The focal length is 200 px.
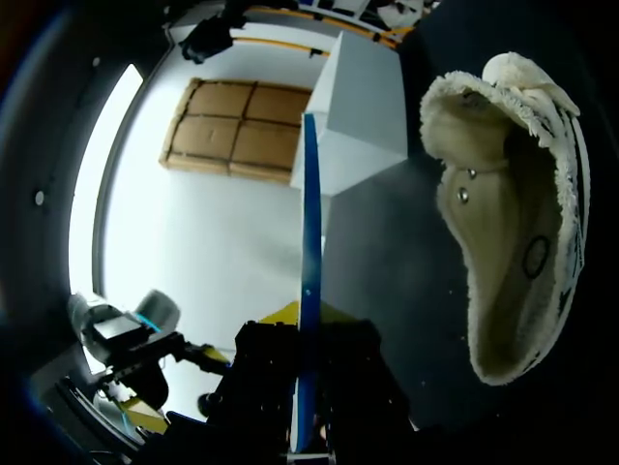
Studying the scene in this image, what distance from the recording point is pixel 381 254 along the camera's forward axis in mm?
330

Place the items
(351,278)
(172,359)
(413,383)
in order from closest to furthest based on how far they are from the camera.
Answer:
1. (413,383)
2. (351,278)
3. (172,359)

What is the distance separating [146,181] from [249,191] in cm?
91.7

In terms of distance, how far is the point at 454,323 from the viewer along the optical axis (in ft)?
0.512

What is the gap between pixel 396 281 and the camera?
0.276 metres

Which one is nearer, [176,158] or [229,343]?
[176,158]

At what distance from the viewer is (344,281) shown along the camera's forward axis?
45.3 cm

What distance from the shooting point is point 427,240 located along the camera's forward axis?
22.8 cm

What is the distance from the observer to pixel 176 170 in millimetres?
1314

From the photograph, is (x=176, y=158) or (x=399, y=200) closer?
(x=399, y=200)

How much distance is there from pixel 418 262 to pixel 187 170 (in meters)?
1.610

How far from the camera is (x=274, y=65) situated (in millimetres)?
1436

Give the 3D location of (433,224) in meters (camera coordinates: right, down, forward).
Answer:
(0.153, -0.007, 0.221)

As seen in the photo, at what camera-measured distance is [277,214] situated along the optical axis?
1476 mm

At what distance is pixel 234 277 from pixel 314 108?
4.062ft

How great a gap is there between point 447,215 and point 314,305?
0.283 feet

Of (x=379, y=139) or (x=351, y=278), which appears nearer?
(x=379, y=139)

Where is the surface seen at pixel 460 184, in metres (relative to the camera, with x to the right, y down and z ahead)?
(0.087, -0.026, 0.093)

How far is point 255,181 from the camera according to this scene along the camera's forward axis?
4.737 feet

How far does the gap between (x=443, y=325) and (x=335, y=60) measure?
0.558m

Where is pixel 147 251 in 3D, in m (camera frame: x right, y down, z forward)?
(-1.291, 0.171, 1.251)

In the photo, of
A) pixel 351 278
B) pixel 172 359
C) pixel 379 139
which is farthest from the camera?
pixel 172 359

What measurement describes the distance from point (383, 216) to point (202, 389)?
1895 millimetres
